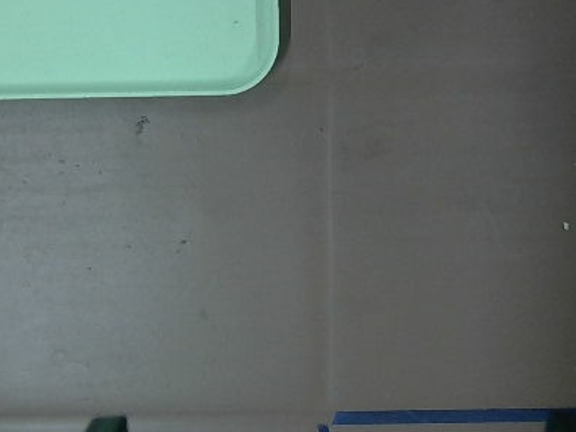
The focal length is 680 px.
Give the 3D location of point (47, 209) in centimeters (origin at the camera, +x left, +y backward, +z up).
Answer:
(15.9, -45.2, 0.4)

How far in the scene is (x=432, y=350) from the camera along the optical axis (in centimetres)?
47.3

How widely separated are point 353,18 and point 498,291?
20.5 centimetres

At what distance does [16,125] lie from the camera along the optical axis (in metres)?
0.439

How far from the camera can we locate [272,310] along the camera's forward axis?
46.7cm

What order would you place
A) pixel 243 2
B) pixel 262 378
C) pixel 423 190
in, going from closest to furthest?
pixel 243 2
pixel 423 190
pixel 262 378

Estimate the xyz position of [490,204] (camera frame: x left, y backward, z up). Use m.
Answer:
(-0.133, -0.450, 0.007)

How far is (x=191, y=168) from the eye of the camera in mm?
445

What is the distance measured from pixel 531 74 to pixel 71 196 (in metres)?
0.307

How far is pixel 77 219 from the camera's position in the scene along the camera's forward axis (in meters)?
0.453

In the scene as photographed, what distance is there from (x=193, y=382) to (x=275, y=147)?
6.85 inches

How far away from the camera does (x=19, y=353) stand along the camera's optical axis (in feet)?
1.558

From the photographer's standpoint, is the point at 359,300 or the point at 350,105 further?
the point at 359,300

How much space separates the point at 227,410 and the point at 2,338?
163mm

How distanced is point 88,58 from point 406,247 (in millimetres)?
240

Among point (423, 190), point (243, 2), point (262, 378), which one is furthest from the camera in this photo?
point (262, 378)

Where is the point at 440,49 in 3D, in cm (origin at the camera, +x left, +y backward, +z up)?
(-9.6, -42.8, 10.5)

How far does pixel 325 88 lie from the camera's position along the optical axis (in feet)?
1.423

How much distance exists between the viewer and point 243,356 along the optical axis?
1.556ft

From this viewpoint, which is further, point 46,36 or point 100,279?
point 100,279

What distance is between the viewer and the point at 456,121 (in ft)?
1.437

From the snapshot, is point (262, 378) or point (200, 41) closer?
point (200, 41)

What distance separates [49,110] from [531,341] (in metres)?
0.356
